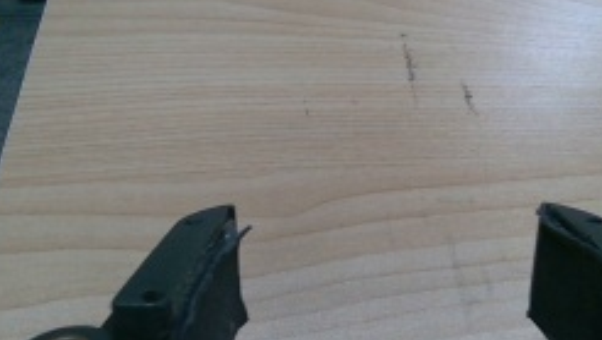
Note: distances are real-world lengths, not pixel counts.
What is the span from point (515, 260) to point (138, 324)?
0.430 ft

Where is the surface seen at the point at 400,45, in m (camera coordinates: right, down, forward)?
(0.042, -0.053, 0.228)

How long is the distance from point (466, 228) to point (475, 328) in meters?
0.035

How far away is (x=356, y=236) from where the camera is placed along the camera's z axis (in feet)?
0.560

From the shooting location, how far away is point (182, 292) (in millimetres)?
74

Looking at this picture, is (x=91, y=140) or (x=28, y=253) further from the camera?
(x=91, y=140)

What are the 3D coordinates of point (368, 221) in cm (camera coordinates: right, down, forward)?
(2.2, 1.7, 17.4)

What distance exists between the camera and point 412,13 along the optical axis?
241 mm

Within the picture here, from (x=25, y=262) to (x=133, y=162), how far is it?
47mm

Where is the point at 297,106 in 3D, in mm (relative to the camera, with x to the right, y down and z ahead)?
(-1, -24, 206)

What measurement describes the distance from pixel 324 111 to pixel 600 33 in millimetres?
134

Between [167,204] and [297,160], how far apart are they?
4.7 centimetres

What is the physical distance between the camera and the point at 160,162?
0.190 metres

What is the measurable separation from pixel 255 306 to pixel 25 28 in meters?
1.391

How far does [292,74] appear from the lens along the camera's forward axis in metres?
0.217

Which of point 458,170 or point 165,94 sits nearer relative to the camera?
point 458,170

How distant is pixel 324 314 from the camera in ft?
0.506

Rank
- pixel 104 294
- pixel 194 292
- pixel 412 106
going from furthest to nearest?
pixel 412 106 > pixel 104 294 > pixel 194 292

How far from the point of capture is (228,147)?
0.194m

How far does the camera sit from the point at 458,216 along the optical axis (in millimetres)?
175

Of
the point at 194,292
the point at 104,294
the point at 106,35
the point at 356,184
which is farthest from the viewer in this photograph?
the point at 106,35

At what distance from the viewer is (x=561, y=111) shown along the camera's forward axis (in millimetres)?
205

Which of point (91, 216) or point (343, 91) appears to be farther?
point (343, 91)
